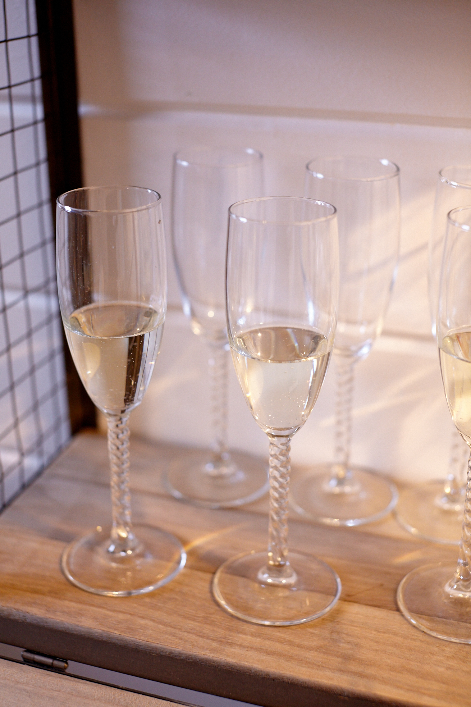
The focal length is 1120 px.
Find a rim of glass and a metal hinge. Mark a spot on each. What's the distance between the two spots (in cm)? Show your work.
Rim of glass: pixel (281, 222), depth ≈ 49.7 cm
Metal hinge: pixel (44, 660), depth ≈ 55.6 cm
Difference across the image ≈ 23.9 cm
Depth difference = 55.6 − 49.7 = 5.9 cm
Distance = √(difference across the image² + depth difference²) = √(23.9² + 5.9²) = 24.6 cm
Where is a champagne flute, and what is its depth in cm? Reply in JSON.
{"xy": [280, 384], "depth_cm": 51.7}
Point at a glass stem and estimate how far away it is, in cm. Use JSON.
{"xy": [278, 515], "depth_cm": 56.6}
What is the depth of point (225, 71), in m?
0.630
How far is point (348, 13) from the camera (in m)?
0.597
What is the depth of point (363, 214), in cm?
58.9
